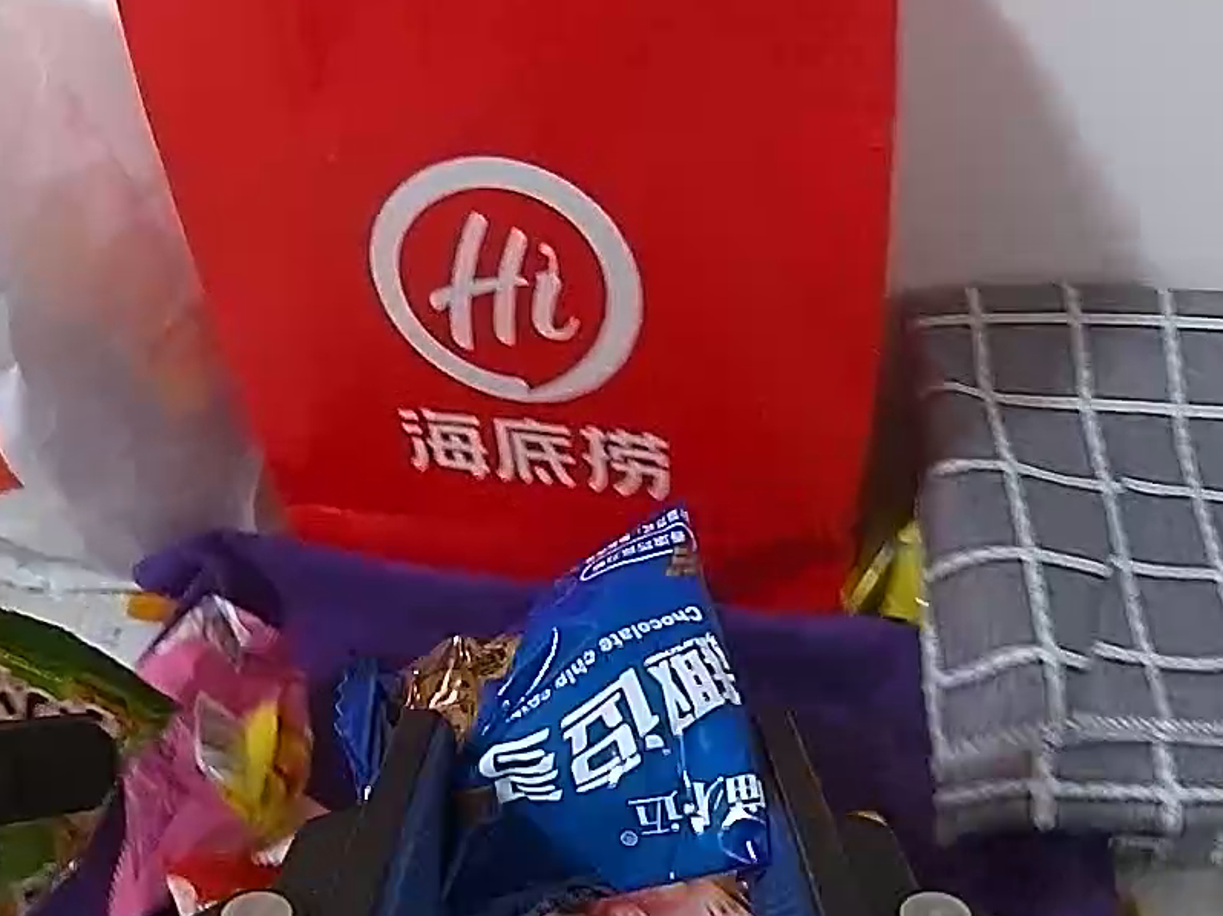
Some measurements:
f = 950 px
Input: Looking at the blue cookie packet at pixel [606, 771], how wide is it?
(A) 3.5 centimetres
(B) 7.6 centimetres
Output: (A) 3.5 centimetres
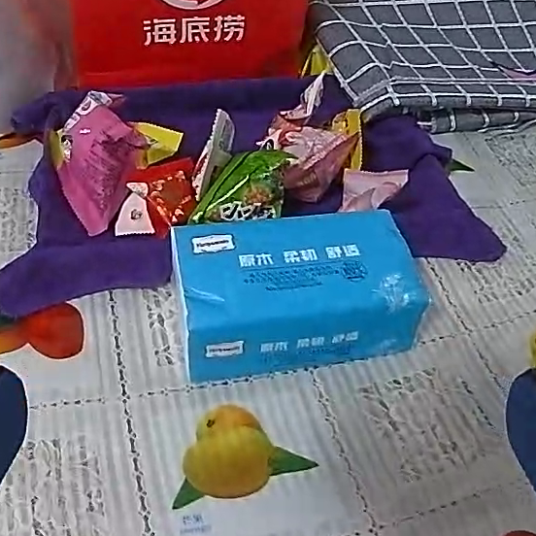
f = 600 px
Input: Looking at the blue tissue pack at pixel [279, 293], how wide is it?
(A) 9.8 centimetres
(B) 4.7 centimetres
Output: (A) 9.8 centimetres
